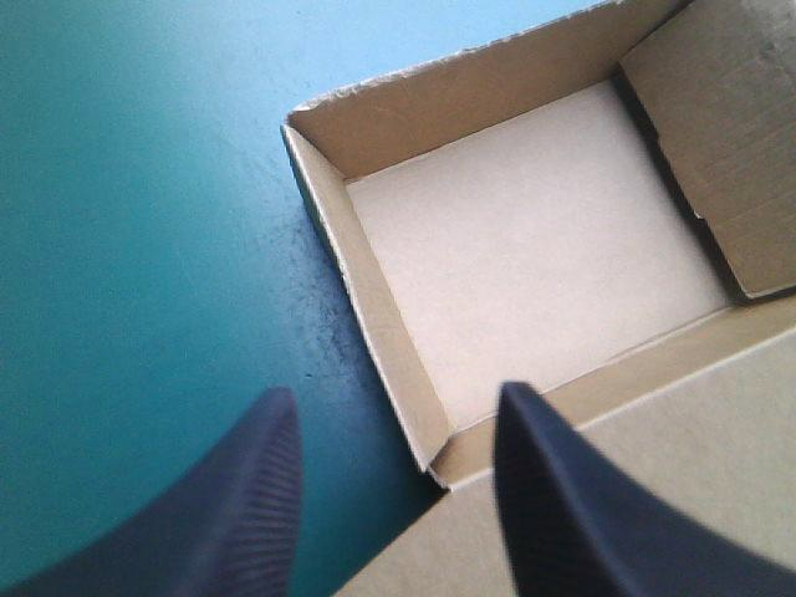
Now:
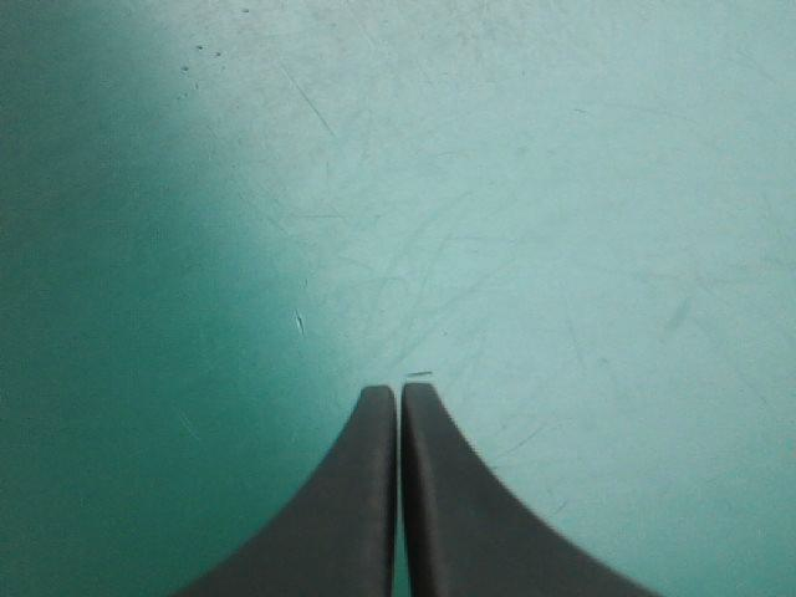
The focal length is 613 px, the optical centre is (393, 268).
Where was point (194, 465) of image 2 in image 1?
out of view
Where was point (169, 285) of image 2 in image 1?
out of view
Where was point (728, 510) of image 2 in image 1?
out of view
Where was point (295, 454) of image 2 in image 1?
out of view
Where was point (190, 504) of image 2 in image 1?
out of view
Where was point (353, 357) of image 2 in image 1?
out of view
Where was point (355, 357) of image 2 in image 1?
out of view
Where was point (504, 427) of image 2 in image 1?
out of view
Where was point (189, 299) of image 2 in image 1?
out of view
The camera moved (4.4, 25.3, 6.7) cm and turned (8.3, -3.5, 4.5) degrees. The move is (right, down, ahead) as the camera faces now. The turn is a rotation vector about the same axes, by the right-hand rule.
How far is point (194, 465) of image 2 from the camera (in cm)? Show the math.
Match in image 1: out of view, so can't triangulate
Estimated depth ≈ 21.5 cm
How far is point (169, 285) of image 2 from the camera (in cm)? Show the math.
Match in image 1: out of view, so can't triangulate
Estimated depth ≈ 24.1 cm
